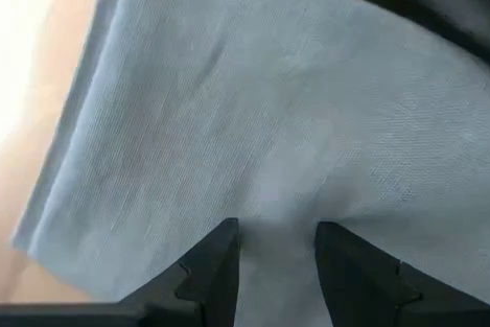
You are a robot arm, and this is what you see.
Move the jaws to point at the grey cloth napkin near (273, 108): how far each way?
left by 0.3 cm / up by 4.0 cm
